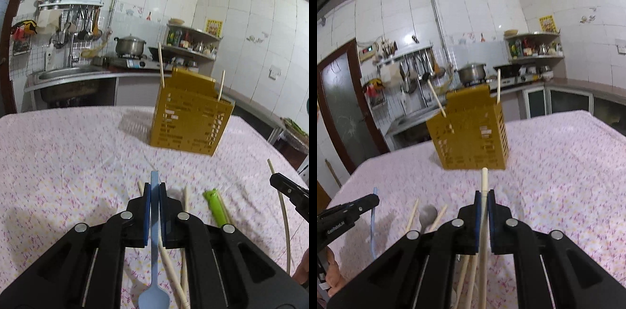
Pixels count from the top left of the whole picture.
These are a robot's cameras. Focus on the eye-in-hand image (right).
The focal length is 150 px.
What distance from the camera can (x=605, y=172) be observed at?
19.0 cm

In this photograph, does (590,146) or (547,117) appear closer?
(590,146)

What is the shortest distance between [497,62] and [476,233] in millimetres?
1944

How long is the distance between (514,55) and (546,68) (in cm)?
46.2

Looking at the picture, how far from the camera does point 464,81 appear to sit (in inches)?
47.32

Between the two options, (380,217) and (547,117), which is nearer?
(380,217)

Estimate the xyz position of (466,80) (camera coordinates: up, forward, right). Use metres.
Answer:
(0.656, 1.190, -0.051)

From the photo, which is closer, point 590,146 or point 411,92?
point 590,146

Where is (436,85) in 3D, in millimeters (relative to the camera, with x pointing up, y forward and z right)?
(722, 1386, -375)

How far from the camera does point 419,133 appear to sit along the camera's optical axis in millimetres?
1066

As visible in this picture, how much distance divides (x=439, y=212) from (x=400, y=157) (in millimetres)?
337

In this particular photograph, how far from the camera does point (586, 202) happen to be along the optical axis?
0.537 feet

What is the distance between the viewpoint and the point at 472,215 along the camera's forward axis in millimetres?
85

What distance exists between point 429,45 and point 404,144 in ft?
3.297

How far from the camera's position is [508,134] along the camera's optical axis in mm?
418

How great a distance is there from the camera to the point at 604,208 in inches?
5.46

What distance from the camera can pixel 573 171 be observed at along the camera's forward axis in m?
0.224
